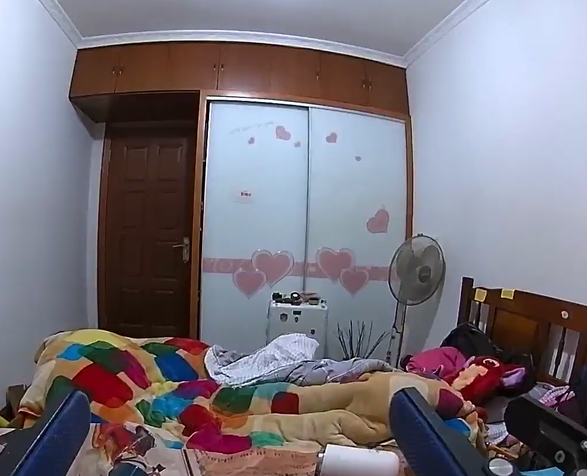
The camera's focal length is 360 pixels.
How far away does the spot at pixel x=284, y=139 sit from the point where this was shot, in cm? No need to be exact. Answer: 242 cm
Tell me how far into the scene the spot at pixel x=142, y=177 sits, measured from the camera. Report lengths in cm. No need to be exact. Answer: 281 cm
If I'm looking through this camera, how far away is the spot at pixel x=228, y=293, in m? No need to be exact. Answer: 2.35 m
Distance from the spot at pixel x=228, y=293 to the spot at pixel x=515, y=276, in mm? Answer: 1762 mm
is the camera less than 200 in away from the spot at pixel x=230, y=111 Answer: yes
